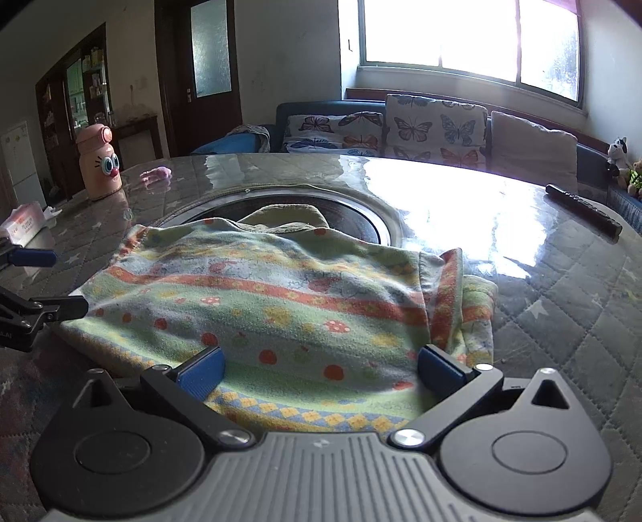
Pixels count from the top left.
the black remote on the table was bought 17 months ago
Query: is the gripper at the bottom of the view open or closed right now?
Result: open
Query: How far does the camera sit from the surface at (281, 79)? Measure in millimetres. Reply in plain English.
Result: Relative to the camera, the surface at (281, 79) sits at a depth of 1730 mm.
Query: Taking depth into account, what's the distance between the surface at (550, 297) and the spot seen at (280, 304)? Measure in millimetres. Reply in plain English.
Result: In the real scene, the surface at (550, 297) and the spot seen at (280, 304) are separated by 216 mm, point to point.
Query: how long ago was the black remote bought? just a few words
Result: 17 months ago
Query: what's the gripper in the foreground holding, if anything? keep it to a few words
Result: doesn't look like it's holding anything
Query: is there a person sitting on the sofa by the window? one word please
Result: no
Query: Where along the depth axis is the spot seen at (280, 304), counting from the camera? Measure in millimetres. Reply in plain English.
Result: In camera coordinates, the spot seen at (280, 304) has a depth of 173 mm.
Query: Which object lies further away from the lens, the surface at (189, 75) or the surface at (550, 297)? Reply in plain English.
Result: When the surface at (189, 75) and the surface at (550, 297) are compared by camera distance, the farther is the surface at (189, 75).
